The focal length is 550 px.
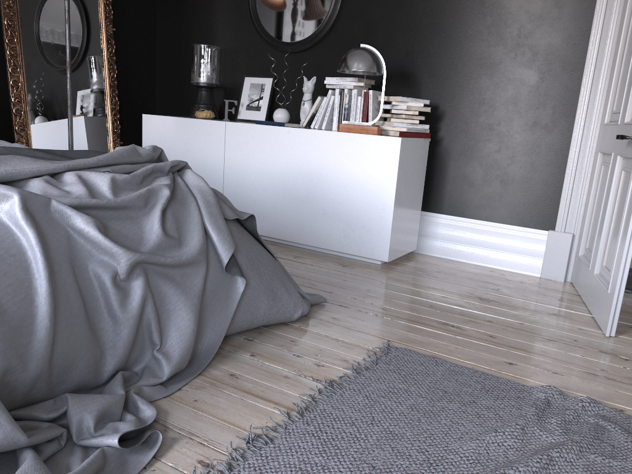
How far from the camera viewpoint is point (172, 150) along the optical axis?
4603 millimetres

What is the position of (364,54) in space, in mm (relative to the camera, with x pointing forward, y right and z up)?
(3610, 320, 1275)

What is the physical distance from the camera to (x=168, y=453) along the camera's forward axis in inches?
62.1

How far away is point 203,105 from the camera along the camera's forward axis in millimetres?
4862

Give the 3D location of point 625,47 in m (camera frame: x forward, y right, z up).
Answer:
(3.23, 1.83, 1.18)

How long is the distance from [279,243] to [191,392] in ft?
7.85

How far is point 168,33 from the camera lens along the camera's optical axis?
527 cm

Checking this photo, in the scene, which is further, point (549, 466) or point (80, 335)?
point (80, 335)

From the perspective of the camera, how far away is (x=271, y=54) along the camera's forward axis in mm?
4718

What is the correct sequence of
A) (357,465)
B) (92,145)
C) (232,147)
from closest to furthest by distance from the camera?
(357,465)
(232,147)
(92,145)

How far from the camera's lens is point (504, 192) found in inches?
154

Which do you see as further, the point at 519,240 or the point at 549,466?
the point at 519,240

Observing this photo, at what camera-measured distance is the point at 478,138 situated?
3.94 meters

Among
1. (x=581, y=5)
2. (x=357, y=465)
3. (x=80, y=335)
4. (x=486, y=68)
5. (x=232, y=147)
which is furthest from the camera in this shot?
(x=232, y=147)

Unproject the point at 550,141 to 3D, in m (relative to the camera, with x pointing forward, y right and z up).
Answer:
(3.70, 1.59, 0.72)

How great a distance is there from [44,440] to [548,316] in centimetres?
256

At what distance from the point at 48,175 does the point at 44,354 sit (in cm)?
75

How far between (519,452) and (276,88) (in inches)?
134

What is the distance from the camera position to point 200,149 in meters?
4.44

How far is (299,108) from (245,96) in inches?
21.2

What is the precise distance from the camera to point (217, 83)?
4876 millimetres

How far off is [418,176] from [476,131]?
1.74 feet

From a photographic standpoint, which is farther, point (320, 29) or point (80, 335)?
point (320, 29)
